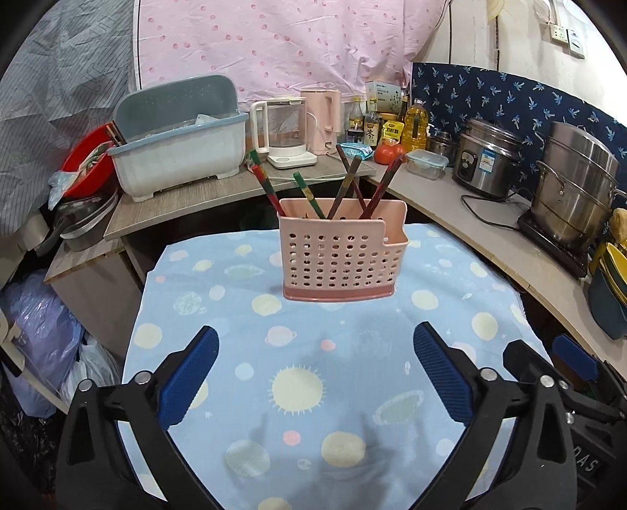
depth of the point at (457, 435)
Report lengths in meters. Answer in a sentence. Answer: The distance from the camera to the point at (457, 435) comes out to 0.192 meters.
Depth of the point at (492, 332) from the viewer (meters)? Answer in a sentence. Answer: Seen from the camera, the point at (492, 332) lies at a depth of 0.306 meters.
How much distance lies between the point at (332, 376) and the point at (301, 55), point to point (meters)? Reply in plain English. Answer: Straight-line distance, the point at (332, 376) to the point at (301, 55): 1.030 meters.
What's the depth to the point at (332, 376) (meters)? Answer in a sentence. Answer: The range from the camera to the point at (332, 376) is 0.275 meters.
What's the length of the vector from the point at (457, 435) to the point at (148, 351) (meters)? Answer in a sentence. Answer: The estimated distance from the point at (148, 351) to the point at (457, 435) is 0.432 meters.
